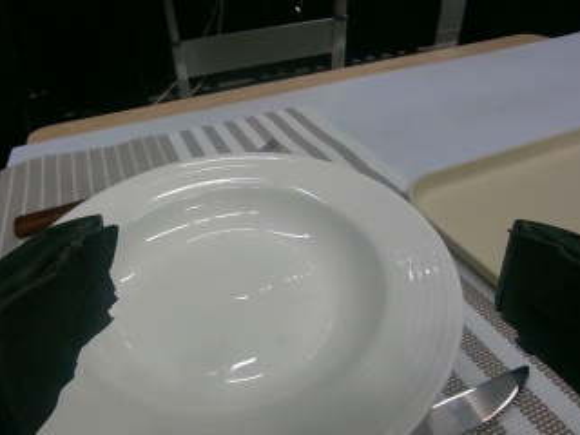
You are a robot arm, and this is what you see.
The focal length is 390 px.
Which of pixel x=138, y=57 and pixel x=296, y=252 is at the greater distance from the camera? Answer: pixel x=138, y=57
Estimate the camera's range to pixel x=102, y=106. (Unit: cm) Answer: 165.0 centimeters
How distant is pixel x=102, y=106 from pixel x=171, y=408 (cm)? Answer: 176.8 centimeters
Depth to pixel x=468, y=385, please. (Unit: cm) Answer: 17.6 centimeters
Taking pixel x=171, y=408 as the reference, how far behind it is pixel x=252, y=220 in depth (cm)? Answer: 9.0 centimeters
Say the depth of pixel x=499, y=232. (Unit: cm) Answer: 25.1 centimeters
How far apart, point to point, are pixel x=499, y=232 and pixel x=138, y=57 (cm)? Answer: 162.8 centimeters
